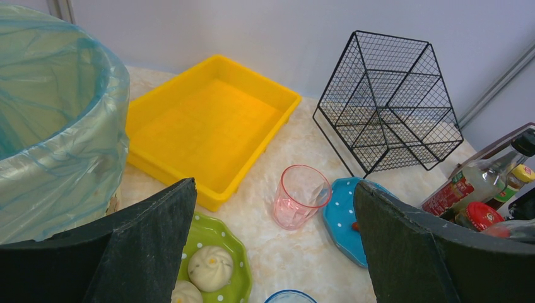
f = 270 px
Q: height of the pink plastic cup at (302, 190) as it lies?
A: 0.092 m
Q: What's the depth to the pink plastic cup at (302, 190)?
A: 0.479 m
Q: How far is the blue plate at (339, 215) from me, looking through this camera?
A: 0.506 m
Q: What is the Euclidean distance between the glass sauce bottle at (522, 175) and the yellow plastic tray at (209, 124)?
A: 0.577 m
